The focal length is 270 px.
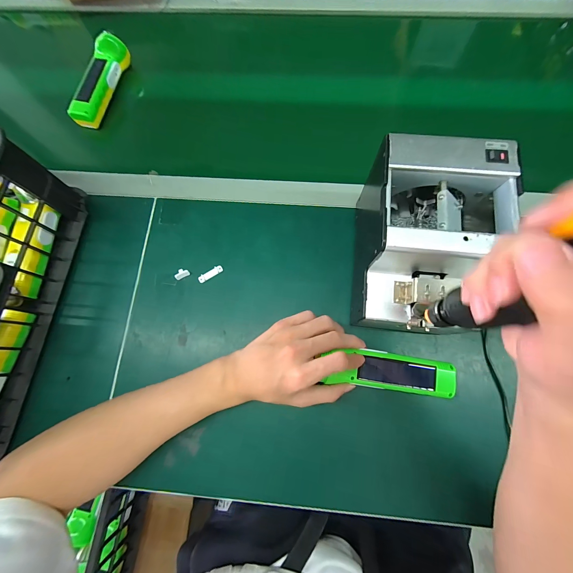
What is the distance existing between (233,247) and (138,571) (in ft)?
1.96

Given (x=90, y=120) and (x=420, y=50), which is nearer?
(x=90, y=120)

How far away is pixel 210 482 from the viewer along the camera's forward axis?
0.34 meters

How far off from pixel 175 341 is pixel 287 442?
0.21 metres

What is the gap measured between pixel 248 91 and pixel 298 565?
119.7 centimetres

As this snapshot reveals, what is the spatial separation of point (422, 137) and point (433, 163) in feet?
0.10

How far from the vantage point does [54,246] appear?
0.39m

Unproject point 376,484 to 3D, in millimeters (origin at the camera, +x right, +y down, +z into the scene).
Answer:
(118, 258, 350)

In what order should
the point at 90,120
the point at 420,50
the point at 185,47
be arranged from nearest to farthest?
1. the point at 90,120
2. the point at 420,50
3. the point at 185,47

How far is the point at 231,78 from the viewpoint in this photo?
88.7 centimetres

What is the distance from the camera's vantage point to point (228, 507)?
1.296 ft

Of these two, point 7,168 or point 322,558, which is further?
point 322,558

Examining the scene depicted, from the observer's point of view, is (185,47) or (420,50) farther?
(185,47)

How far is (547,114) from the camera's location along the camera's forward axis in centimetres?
66.1

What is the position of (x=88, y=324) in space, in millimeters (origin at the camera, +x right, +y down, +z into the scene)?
(-282, 55, 383)

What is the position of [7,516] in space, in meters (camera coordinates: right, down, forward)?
(-0.252, 0.209, 0.243)

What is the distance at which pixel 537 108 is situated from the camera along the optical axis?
2.209 ft

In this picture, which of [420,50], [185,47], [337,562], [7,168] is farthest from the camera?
[185,47]

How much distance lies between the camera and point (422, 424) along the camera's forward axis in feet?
1.14

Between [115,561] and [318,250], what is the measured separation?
0.60 m

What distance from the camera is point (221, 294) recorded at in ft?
1.26

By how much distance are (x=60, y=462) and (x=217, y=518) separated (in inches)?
9.40

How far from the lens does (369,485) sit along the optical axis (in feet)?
1.15
